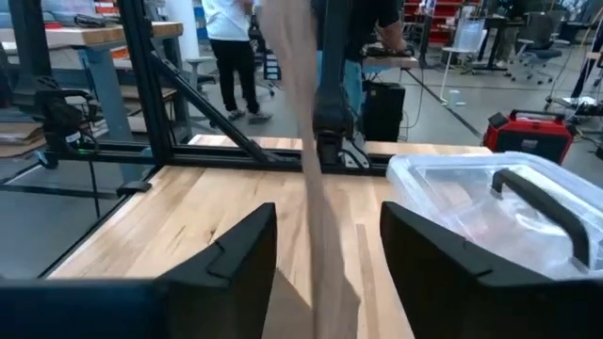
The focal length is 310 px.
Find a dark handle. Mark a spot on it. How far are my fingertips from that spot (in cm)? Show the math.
Where the fingertips would meet: pixel (329, 219), depth ≈ 10.9 cm
Dark handle: pixel (522, 186), depth ≈ 25.6 cm
Forward = object depth - fingertip depth = 25.6 - 10.9 = 14.7 cm
Right of the fingertips ≈ 17.8 cm
Down from the fingertips ≈ -0.2 cm
Total distance = √(forward² + right² + down²) = √(14.7² + 17.8² + (-0.2)²) = 23.1 cm
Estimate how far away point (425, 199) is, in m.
0.29
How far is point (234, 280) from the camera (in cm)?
5.8
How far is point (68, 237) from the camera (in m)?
1.58
